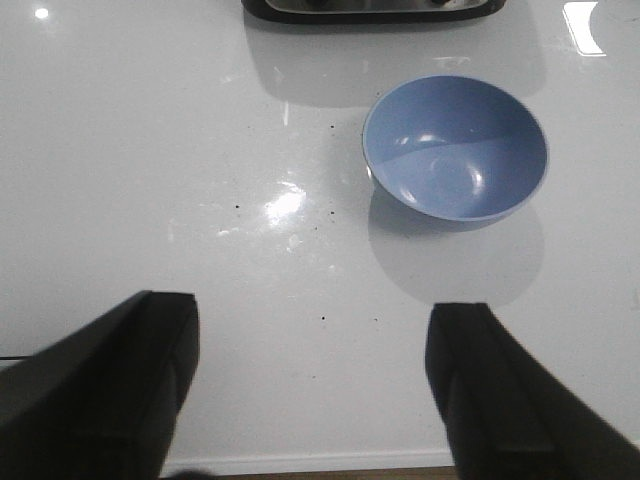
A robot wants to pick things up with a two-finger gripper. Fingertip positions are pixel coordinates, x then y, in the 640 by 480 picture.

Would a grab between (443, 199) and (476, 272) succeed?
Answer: Yes

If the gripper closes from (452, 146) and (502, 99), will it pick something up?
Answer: Yes

